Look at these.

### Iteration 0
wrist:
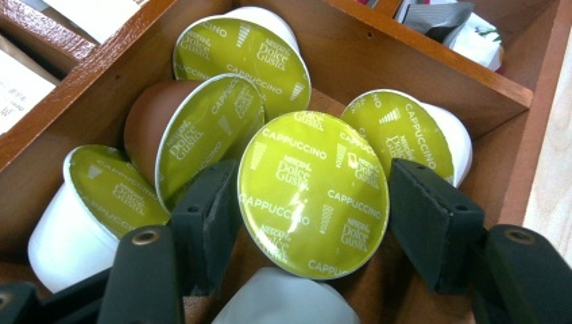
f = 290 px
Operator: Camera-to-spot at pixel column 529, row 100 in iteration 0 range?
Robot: Close to 9.6 cm.

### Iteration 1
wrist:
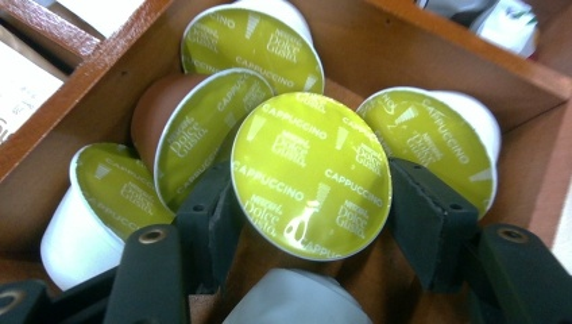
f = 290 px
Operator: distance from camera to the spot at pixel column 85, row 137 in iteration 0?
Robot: Roughly 8.8 cm from the viewpoint.
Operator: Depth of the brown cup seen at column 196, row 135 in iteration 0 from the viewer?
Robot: 8.8 cm from the camera.
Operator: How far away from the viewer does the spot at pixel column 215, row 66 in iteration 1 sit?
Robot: The spot at pixel column 215, row 66 in iteration 1 sits about 10.6 cm away.
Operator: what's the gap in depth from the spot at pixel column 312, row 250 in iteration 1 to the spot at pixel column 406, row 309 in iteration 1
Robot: Estimated 3.5 cm.
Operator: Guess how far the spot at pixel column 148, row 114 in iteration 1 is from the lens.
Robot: Maybe 8.7 cm.
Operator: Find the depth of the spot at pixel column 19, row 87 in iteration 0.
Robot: Estimated at 9.5 cm.
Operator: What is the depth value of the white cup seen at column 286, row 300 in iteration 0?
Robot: Looks like 7.8 cm.
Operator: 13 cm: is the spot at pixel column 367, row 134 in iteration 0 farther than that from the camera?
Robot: No.
